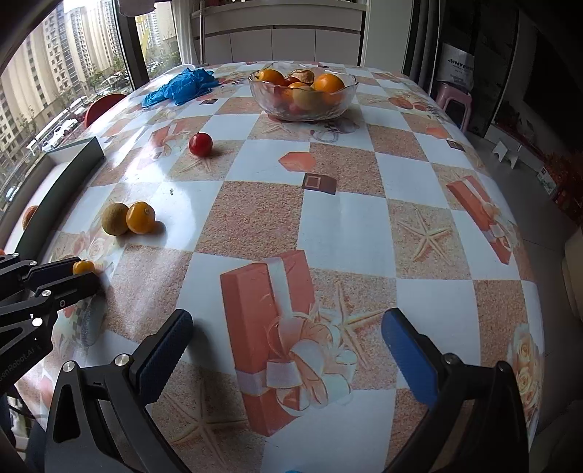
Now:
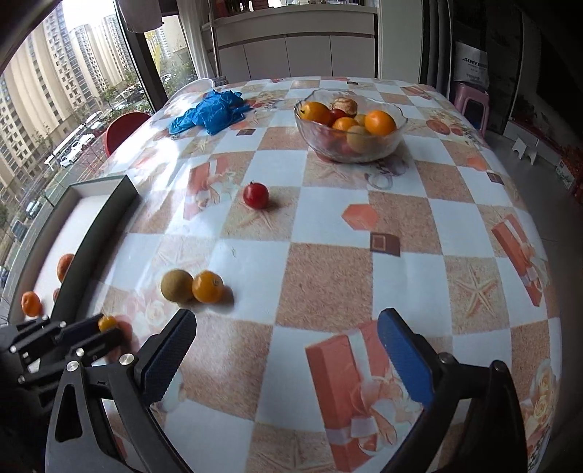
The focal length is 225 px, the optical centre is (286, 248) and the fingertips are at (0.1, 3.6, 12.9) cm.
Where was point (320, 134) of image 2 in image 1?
[267, 92]
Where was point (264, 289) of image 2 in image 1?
[191, 220]
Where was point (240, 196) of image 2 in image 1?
[188, 147]
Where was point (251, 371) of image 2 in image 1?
[165, 298]
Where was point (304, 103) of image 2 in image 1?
[261, 71]
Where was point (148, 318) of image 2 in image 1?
[90, 254]
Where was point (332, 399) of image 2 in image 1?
[244, 335]
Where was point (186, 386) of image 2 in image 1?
[108, 316]
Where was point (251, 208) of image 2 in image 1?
[196, 156]
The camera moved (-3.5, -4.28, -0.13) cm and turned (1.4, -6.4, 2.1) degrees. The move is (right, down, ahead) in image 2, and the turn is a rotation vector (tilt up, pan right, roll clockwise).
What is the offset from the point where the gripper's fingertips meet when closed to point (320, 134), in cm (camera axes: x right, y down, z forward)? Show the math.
Same point in image 1: (267, 92)
Lens distortion: too large to triangulate
Depth ≈ 18.9 cm
Right of the camera ≈ 3.3 cm
Down from the camera ≈ -10.7 cm
Offset = (right, down, depth) - fingertips = (3.3, -10.7, 18.9) - (0.1, 3.6, 12.9) = (3.2, -14.3, 6.0) cm
Between the fingers? no
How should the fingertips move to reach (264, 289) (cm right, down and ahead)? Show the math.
Same point in image 1: (191, 220)
Lens distortion: small
With the camera's turn undone = (191, 220) rotated by (-1.4, 6.4, -2.1) degrees = (219, 229)
Disparity in y = 229 - 289 = -60 px
Pixels from centre = 229 - 248 = -19 px
Depth = (focal length × move down - pixels from centre × move ahead) / disparity = (225 × (-4.28) - (-19) × (-0.13)) / (-60) = (-963 - 2.47) / (-60) = -965.47 / (-60) = 16.1 cm
Right of the camera = (x - centre x) × depth / focal length = (264 - 286) × 16.1 / 225 = -1.6 cm
Down from the camera = (y - centre y) × depth / focal length = (289 - 248) × 16.1 / 225 = 2.9 cm
Offset = (right, down, depth) - fingertips = (-1.6, 2.9, 16.1) - (0.1, 3.6, 12.9) = (-1.7, -0.7, 3.2) cm
Between the fingers? no
